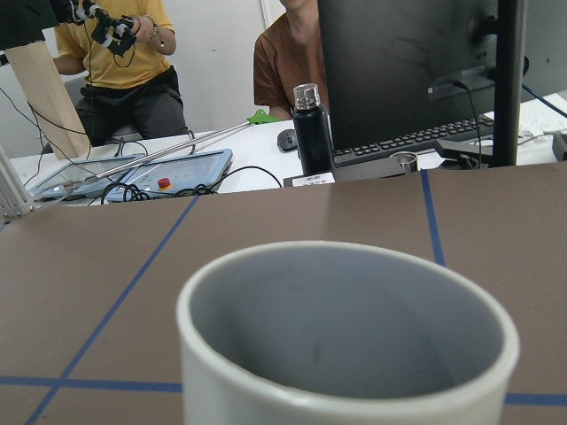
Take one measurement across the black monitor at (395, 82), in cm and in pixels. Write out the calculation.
Physical span ~ 29.7 cm
Opposite edges: (327, 82), (520, 82)
Span in pixels = 520 - 327 = 193 px
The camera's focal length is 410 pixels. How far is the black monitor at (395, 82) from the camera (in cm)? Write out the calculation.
Depth = focal length * physical span / span in pixels = 410 * 29.7 / 193 = 63.1 cm
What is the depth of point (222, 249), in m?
0.592
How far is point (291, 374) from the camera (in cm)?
15.2
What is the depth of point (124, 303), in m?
0.529
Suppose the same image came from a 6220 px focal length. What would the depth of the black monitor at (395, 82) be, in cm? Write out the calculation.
Depth = focal length * physical span / span in pixels = 6220 * 29.7 / 193 = 957.2 cm
